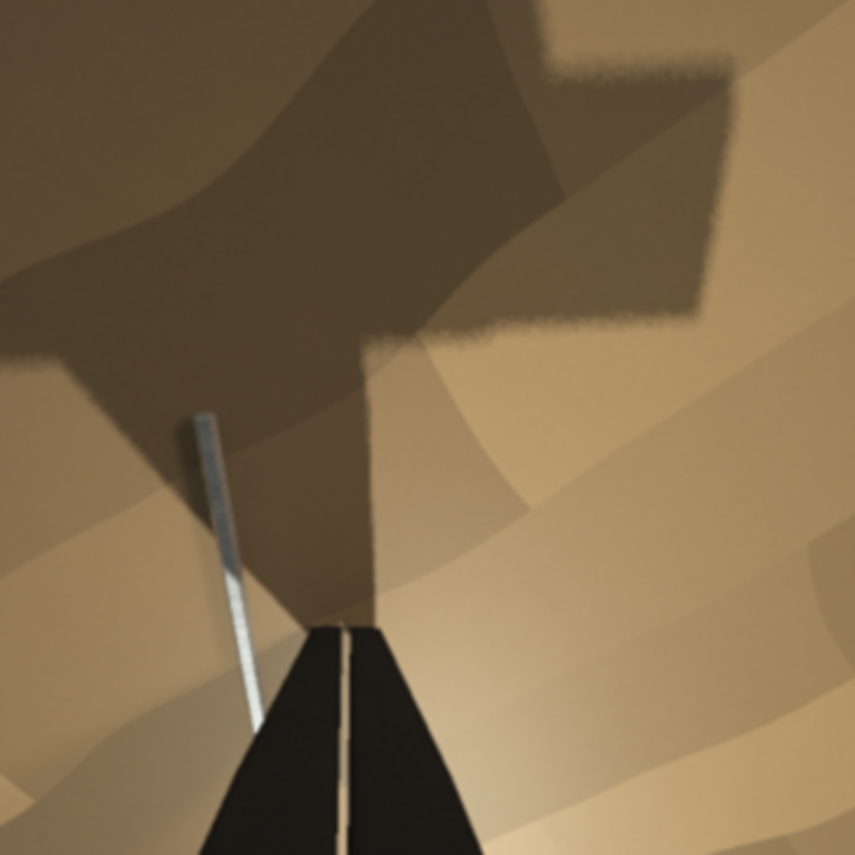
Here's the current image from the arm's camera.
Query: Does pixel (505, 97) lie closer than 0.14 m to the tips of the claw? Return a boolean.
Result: true
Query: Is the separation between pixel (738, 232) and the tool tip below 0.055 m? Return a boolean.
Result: false
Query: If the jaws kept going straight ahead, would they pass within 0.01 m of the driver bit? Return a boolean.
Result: false
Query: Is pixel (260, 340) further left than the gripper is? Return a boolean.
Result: true
